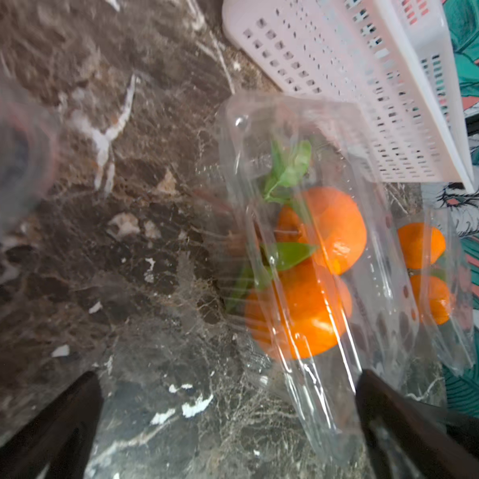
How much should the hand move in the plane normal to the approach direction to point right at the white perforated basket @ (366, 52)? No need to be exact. The in-plane displacement between the gripper axis and the white perforated basket amounts to 4 inches to the right and 4 inches up.
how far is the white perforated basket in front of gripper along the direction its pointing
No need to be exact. Measured along the approach axis, the fingertips are short of the white perforated basket by 6 inches.
